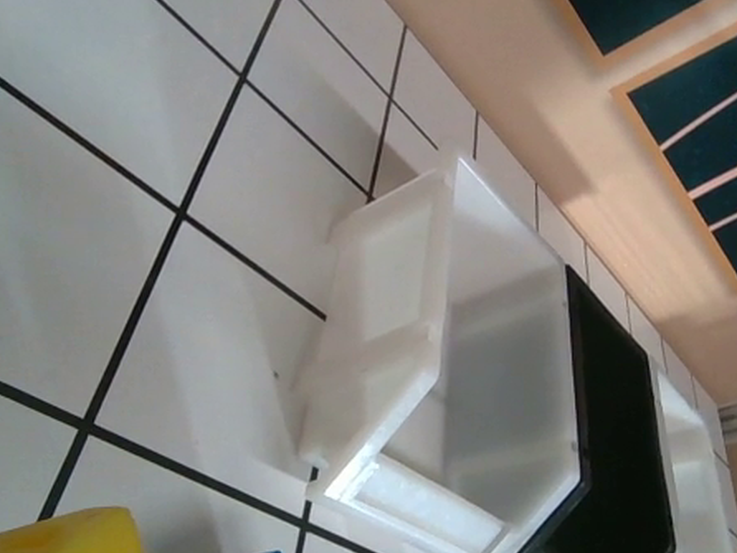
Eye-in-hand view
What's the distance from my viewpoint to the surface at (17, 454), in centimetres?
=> 20.3 centimetres from the camera.
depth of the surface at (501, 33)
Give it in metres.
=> I'd estimate 0.528 metres.
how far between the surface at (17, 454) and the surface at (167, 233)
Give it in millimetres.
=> Roughly 104 millimetres.
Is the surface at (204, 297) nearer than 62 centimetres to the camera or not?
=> Yes.
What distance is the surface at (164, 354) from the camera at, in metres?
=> About 0.254 metres from the camera.
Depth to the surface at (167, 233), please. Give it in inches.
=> About 10.9 inches from the camera.
